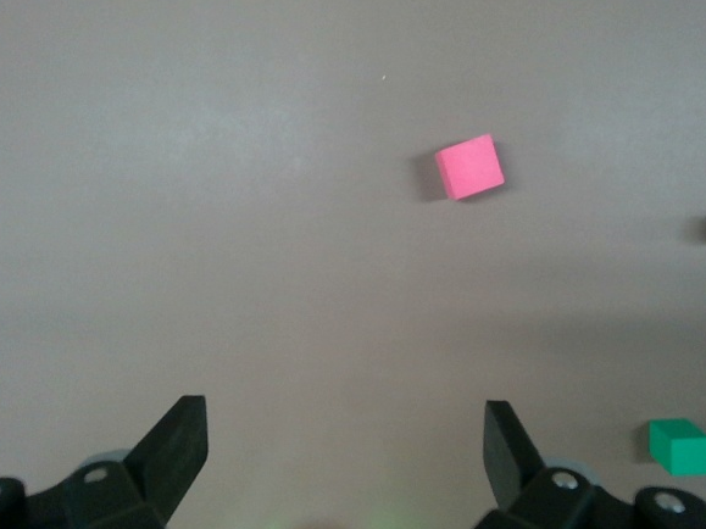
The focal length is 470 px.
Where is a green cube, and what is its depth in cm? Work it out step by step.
Pixel: (679, 444)
Edges: (680, 419), (680, 474)
Size in the image = 474 - 419 = 55 px
Physical size: about 6.8 cm
Depth = focal length * physical size / size in the image = 470 * 6.8 / 55 = 58.1 cm
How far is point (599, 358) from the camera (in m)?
0.62
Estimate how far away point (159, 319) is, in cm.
63.0
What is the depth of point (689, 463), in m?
0.59
